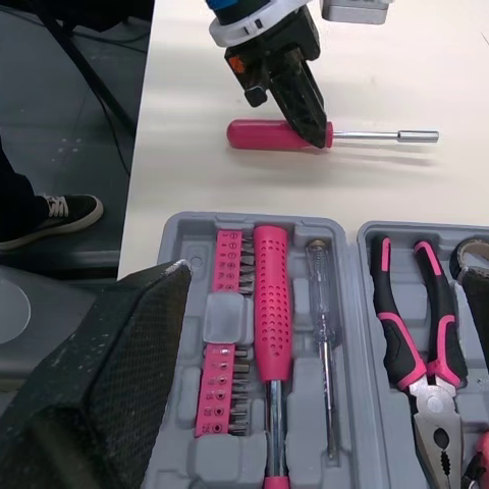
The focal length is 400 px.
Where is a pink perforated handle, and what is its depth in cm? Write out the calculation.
Pixel: (273, 335)
Endpoints: (255, 304), (288, 303)
Apparent span = √((288 − 255)² + (304 − 303)²) = 33 px
Actual span ≈ 2.0 cm
Depth = focal length × actual span ÷ apparent span = 400 × 2.0 ÷ 33 = 24.2 cm
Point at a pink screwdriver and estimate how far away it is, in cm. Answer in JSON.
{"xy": [247, 132], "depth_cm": 32.4}
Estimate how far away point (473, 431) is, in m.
0.215
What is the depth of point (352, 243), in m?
0.270
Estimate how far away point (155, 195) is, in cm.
29.4
